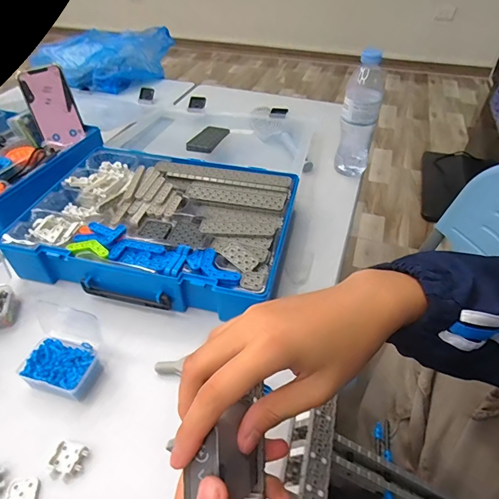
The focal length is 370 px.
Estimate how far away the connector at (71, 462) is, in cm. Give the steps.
Edges: (78, 442), (61, 479)
Physical span ~ 3.8 cm
Span in the image = sqrt((78 - 61)**2 + (479 - 442)**2) = 41 px
Depth = focal length * physical span / span in the image = 370 * 3.8 / 41 = 34.3 cm
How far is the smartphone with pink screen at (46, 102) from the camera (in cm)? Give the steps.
Edges: (36, 68), (70, 146)
Physical span ~ 15.9 cm
Span in the image = sqrt((70 - 36)**2 + (146 - 68)**2) = 85 px
Depth = focal length * physical span / span in the image = 370 * 15.9 / 85 = 69.2 cm
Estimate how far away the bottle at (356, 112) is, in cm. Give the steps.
Edges: (373, 48), (347, 176)
Physical span ~ 23.5 cm
Span in the image = sqrt((373 - 347)**2 + (176 - 48)**2) = 131 px
Depth = focal length * physical span / span in the image = 370 * 23.5 / 131 = 66.4 cm
